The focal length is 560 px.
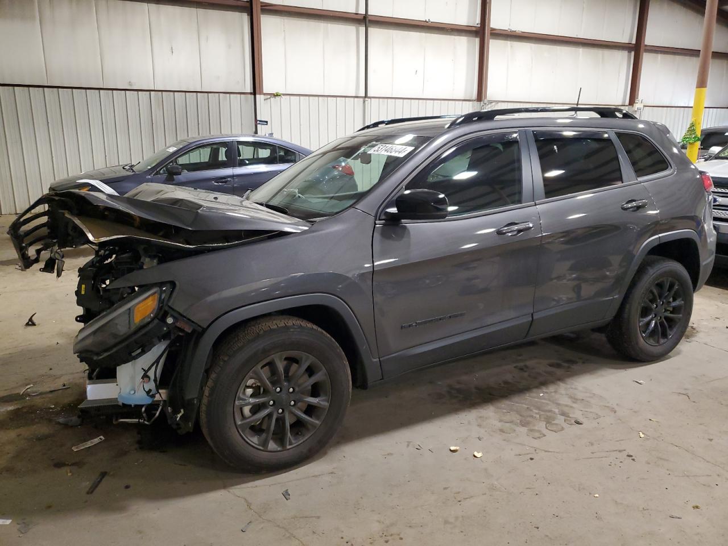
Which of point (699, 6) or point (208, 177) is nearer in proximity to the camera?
point (208, 177)

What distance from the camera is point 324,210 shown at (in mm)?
3012

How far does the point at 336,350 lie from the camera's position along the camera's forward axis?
2771 mm

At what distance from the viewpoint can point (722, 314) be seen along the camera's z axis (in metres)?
5.29

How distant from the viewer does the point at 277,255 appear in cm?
259

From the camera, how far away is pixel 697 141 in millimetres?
9586

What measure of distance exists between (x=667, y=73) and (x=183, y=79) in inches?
547

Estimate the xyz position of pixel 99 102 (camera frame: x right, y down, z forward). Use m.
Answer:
(-4.96, -3.20, 10.47)

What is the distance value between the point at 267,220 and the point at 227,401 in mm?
866

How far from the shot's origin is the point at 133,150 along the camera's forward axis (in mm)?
10898

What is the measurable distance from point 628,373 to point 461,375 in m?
1.18

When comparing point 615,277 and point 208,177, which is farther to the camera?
point 208,177

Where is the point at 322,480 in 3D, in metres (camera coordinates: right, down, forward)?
(-0.20, 1.02, 2.72)

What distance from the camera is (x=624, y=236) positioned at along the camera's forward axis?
3617mm

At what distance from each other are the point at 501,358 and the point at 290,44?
32.2 ft

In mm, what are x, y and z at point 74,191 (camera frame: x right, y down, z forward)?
(-1379, -389, 2656)

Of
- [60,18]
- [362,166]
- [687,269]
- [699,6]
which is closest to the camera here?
[362,166]

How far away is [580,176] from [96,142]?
9.79 metres

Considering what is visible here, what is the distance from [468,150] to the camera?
125 inches

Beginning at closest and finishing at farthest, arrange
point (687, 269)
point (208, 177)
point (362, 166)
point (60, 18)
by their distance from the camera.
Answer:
1. point (362, 166)
2. point (687, 269)
3. point (208, 177)
4. point (60, 18)

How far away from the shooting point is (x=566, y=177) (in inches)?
136

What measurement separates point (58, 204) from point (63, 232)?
0.50 ft

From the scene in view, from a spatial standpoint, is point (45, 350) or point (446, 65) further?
point (446, 65)
